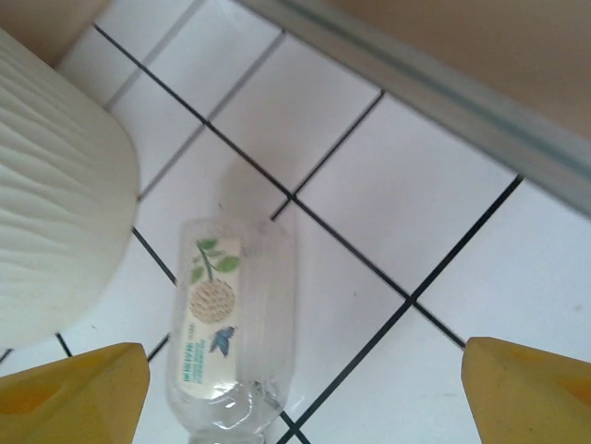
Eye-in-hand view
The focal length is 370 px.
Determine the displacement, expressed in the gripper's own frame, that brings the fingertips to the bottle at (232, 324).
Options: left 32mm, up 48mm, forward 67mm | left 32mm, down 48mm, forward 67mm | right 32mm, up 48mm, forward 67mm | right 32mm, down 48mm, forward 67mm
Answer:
left 32mm, down 48mm, forward 67mm
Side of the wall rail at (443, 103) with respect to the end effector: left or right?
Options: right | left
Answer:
right
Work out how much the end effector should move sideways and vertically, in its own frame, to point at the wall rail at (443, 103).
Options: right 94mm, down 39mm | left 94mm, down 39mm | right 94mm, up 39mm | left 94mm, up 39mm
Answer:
right 94mm, up 39mm
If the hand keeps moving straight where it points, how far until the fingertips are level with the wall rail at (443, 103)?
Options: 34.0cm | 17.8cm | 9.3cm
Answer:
17.8cm
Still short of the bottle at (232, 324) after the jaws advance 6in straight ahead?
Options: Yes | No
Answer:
No
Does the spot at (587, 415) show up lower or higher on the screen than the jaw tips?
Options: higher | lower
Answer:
lower
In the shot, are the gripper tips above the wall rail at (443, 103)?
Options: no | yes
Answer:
no
